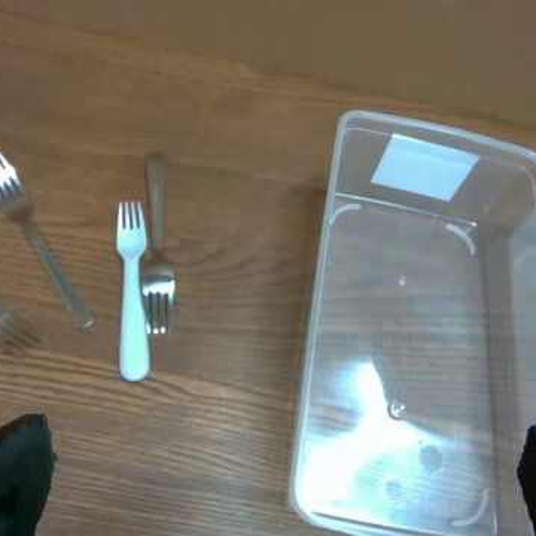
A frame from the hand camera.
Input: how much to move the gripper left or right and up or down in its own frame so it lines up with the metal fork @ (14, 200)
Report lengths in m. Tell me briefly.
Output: Go 0.241 metres left and 0.059 metres down.
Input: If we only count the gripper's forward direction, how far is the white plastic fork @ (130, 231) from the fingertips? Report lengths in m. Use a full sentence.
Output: In the pointing direction, the distance still to close between the jaws and the white plastic fork @ (130, 231) is 0.323 metres.
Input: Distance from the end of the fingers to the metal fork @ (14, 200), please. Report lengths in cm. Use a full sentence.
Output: The Euclidean distance from the gripper fingertips to the metal fork @ (14, 200) is 41.6 centimetres.
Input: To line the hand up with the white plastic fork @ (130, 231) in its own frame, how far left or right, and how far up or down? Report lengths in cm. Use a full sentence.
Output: It's 13.9 centimetres left and 8.4 centimetres down in the gripper's frame.
